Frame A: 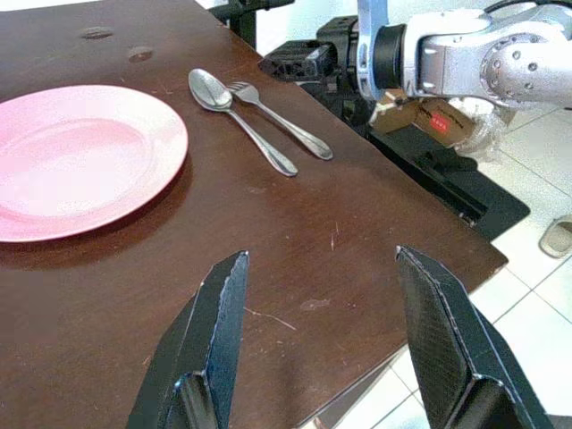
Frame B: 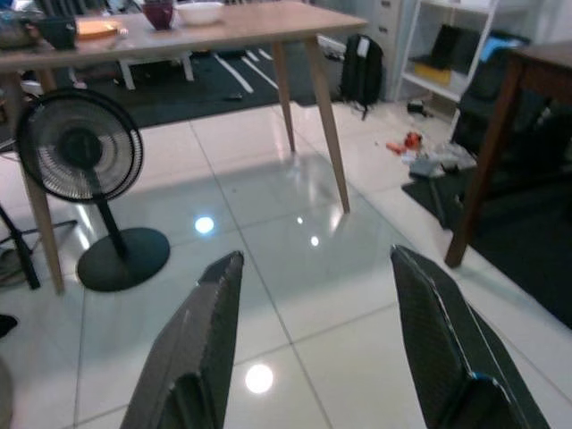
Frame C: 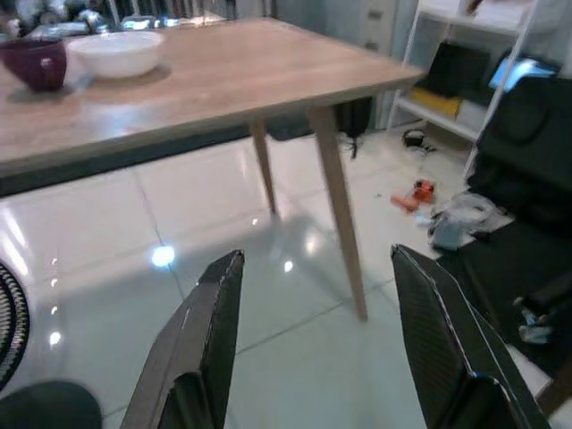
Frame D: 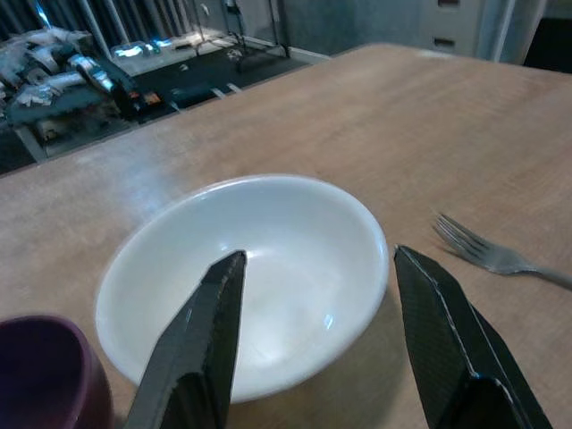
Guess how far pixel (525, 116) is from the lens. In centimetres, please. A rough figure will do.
37 cm

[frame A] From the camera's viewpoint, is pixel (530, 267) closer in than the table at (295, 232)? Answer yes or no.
No

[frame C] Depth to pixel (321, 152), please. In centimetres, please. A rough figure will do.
72 cm

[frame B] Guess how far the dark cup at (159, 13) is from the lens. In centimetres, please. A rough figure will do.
99 cm

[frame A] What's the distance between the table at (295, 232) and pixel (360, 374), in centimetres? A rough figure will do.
12 cm

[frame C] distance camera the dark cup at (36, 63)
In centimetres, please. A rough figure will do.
52 cm

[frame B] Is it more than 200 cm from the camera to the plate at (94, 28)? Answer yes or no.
No

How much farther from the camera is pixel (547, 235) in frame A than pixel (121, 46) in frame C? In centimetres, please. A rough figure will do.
59 cm

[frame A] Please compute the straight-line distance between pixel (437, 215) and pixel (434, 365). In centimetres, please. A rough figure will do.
26 cm

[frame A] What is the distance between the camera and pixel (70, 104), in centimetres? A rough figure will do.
37 cm

